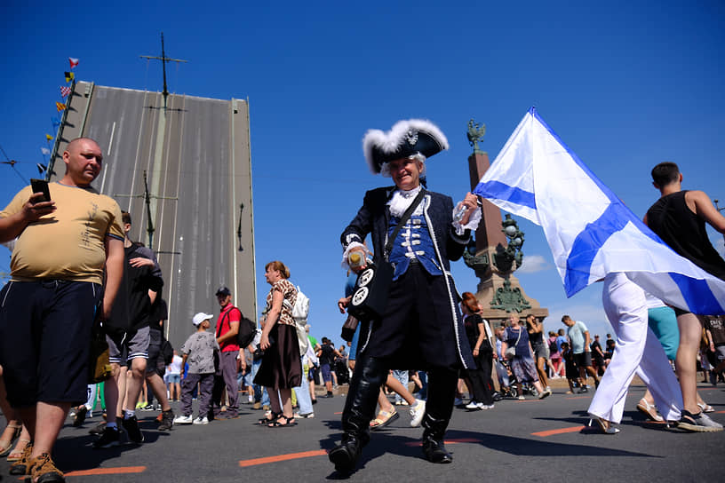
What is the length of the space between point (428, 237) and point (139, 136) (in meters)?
23.9

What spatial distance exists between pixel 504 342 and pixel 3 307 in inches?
325

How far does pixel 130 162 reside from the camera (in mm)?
22484

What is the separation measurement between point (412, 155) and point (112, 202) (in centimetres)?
165

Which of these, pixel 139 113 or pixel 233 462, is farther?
pixel 139 113

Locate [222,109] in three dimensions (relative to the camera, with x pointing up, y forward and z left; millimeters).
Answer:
(7023, 26625, 7448)

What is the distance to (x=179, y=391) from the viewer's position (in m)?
13.7

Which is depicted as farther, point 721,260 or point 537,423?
point 537,423

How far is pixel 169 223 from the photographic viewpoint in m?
21.3

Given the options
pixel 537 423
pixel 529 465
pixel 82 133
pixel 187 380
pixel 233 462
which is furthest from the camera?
pixel 82 133

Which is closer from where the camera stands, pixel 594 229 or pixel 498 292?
pixel 594 229

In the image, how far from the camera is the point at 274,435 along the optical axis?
13.3 feet

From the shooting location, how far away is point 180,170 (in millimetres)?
23062

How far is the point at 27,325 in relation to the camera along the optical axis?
2.31 meters

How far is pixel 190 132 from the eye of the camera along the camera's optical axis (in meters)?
24.7

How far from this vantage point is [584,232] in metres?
2.85

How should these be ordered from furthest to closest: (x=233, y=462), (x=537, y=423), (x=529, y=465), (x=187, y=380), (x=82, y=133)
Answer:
(x=82, y=133) > (x=187, y=380) > (x=537, y=423) > (x=233, y=462) > (x=529, y=465)

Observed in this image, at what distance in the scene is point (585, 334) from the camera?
9.31 meters

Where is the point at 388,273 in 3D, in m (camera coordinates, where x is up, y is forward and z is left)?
(-0.16, 2.44, -0.13)

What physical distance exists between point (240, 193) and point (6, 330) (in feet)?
70.9

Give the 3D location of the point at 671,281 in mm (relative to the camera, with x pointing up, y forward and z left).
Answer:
(-235, 2908, -1795)

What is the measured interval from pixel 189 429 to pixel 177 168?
19.9 meters

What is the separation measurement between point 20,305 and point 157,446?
1.74 metres
